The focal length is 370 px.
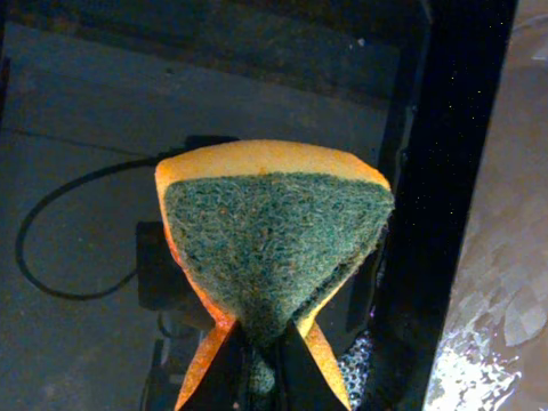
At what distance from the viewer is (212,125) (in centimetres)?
14.8

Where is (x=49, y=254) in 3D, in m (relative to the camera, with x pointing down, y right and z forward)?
(0.019, -0.088, 0.142)

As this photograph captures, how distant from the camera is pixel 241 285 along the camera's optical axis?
8.5 centimetres

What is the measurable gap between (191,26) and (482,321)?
0.614 ft

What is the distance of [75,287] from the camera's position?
145mm

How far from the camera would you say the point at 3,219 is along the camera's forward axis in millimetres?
138

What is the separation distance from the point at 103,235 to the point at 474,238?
0.165 meters

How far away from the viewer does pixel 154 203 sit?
14.8 centimetres

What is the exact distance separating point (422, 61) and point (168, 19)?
0.347ft

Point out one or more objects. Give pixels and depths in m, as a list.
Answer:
- sponge (272, 228): 0.085 m

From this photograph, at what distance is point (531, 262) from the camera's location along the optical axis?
18.2 cm

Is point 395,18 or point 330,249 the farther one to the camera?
point 395,18

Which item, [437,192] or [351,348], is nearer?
[437,192]

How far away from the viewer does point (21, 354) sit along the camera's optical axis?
0.144 metres

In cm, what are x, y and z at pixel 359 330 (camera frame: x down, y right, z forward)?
(5.6, 3.8, 16.6)

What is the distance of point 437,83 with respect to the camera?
0.147m

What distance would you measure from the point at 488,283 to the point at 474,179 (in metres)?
0.081

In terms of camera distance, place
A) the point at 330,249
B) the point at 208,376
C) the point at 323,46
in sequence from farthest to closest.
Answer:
the point at 323,46 > the point at 330,249 > the point at 208,376
